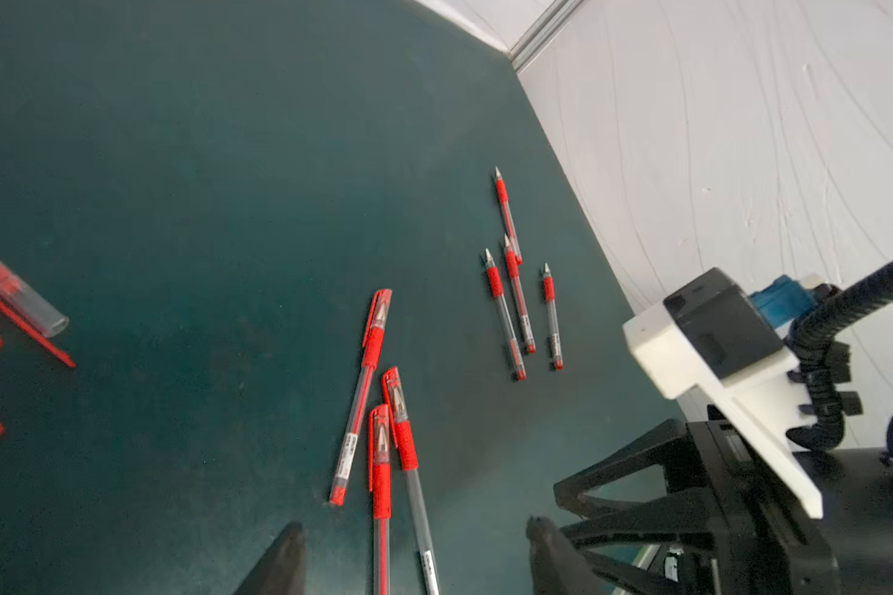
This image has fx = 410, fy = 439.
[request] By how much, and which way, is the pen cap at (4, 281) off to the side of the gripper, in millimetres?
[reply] Left: 178 mm.
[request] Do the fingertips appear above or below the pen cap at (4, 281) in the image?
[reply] Below.
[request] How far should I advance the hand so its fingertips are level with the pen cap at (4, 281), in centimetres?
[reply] 10.0 cm.
